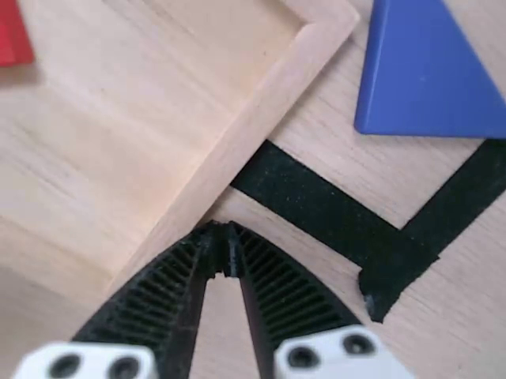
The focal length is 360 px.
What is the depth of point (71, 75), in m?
0.101
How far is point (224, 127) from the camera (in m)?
0.107
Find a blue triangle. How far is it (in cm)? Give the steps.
Location: (425, 86)
Edge pixels: (364, 66), (484, 69)
Apparent size = √((484 - 364)² + (69 - 66)²) = 120 px
True size ≈ 3.1 cm
Distance = focal length × true size / apparent size = 360 × 3.1 / 120 = 9.3 cm
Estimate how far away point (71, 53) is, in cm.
9.9
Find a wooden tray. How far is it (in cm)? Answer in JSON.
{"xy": [148, 99], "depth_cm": 10.3}
